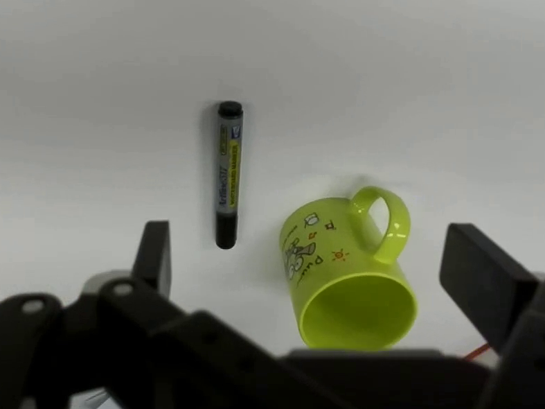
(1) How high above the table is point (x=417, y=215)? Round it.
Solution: around 0 centimetres
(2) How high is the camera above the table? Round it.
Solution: around 35 centimetres
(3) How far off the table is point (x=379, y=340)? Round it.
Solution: around 9 centimetres
